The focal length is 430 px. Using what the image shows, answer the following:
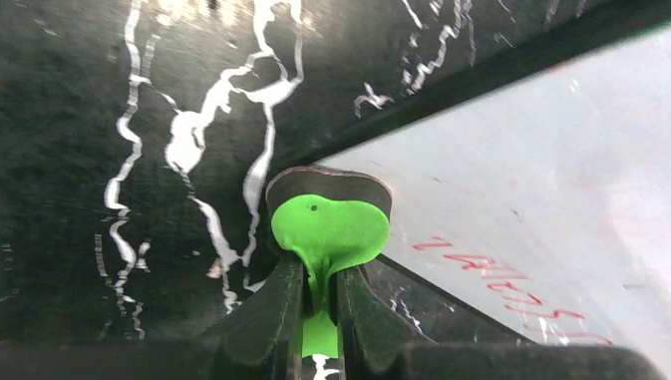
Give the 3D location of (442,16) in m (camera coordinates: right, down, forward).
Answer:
(0.042, -0.069, 0.175)

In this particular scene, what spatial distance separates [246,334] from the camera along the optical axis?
0.252 feet

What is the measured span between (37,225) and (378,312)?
0.369 feet

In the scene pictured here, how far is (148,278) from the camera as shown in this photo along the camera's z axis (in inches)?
5.97

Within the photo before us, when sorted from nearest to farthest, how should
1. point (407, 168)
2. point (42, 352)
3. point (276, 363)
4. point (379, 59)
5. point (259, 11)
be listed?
point (42, 352) → point (276, 363) → point (407, 168) → point (259, 11) → point (379, 59)

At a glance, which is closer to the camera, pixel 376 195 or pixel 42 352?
pixel 42 352

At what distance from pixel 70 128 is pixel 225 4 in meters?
0.062

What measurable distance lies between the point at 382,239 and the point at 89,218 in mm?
95

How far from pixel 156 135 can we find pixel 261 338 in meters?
0.092

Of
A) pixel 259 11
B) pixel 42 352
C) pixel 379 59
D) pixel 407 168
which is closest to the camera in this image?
pixel 42 352

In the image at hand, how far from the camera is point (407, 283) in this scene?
0.672 feet

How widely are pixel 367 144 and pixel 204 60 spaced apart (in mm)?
65

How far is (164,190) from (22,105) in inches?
1.85

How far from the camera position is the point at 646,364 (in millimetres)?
33

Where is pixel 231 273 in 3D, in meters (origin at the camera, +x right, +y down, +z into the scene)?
(-0.040, 0.032, 0.165)

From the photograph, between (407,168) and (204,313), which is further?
(204,313)

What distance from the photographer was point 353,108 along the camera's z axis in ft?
0.554

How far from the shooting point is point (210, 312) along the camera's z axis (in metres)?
0.165

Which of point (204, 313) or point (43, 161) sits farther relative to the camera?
point (204, 313)

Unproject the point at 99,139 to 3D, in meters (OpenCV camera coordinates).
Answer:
(-0.074, -0.016, 0.134)

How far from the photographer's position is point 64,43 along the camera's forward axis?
0.124 meters

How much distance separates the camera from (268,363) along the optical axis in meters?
0.059

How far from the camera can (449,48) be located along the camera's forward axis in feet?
0.591
